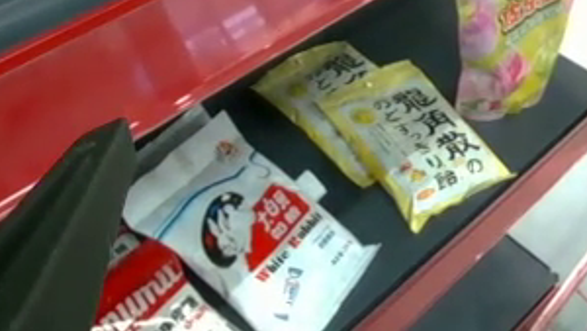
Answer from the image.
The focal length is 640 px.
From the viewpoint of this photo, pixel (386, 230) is 0.617 m away.
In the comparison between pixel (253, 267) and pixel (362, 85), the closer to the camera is pixel (253, 267).
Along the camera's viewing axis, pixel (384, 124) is 0.669 m out.
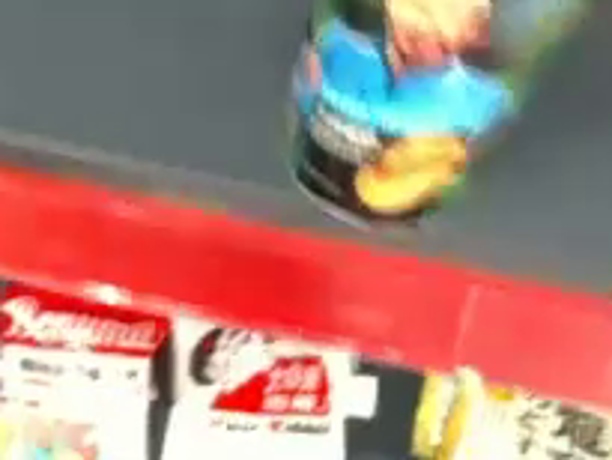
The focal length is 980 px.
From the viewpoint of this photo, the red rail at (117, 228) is 0.329 m away.
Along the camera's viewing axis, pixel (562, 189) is 0.349 m out.
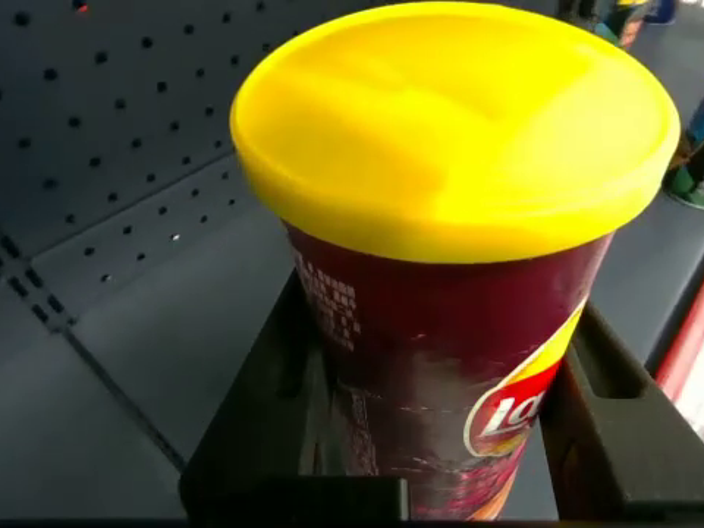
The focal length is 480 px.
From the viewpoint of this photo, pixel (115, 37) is 0.263 m away.
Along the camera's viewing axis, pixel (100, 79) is 0.267 m out.
